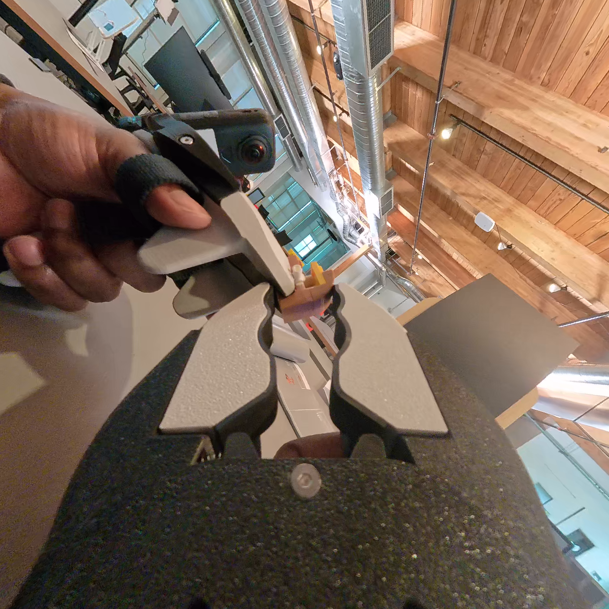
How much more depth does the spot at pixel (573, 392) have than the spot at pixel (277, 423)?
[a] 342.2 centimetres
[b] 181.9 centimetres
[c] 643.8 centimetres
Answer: a
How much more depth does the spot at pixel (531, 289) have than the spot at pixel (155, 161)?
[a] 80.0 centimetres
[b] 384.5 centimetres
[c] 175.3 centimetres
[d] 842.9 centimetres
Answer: b
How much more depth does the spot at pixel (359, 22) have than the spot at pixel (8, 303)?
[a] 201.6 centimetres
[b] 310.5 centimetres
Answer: a
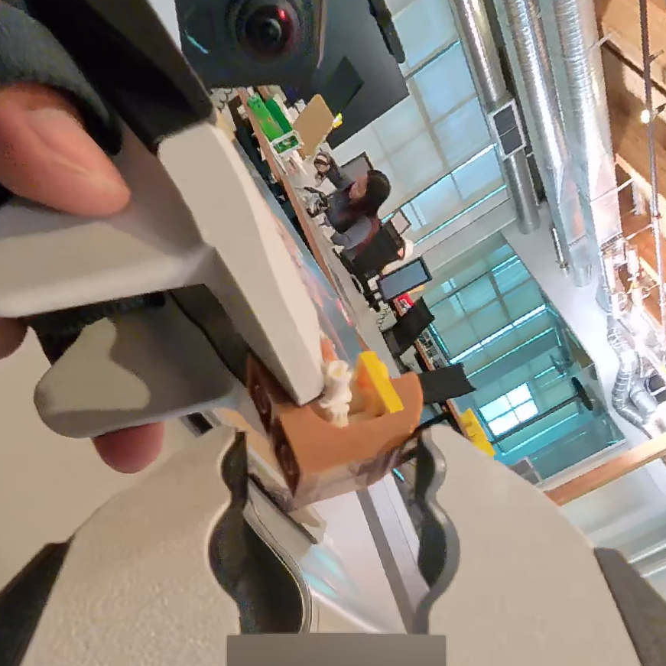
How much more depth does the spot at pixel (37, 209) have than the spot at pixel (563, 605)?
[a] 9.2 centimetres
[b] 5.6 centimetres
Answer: b
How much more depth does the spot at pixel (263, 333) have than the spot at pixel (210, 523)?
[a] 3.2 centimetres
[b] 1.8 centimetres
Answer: a
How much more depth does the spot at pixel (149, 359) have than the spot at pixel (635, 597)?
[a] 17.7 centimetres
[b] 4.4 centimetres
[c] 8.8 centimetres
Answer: c
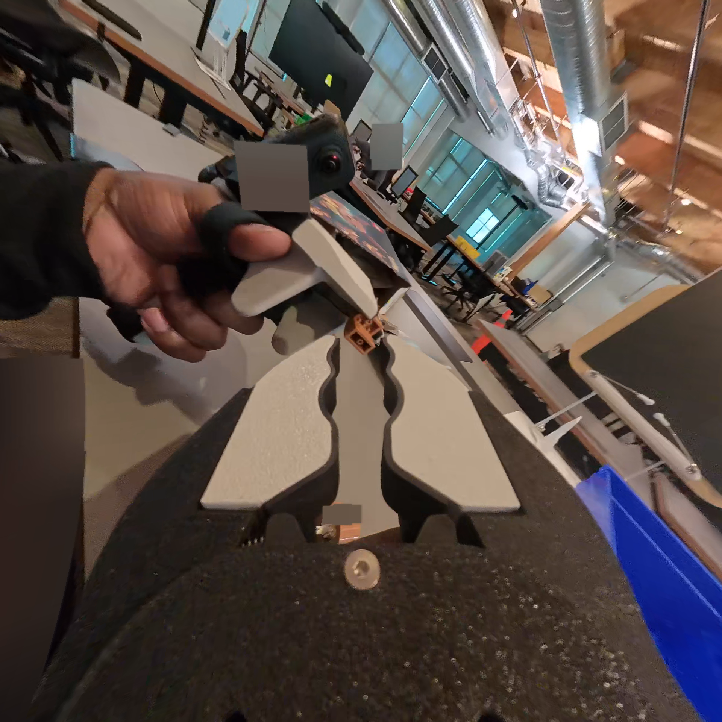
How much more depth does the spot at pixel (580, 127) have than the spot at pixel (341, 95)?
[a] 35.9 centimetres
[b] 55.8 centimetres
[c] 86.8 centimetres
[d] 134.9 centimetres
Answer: b
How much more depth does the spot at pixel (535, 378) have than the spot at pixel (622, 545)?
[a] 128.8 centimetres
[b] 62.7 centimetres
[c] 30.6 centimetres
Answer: a
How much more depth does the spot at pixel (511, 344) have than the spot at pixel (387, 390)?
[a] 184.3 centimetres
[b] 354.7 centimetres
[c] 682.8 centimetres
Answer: a
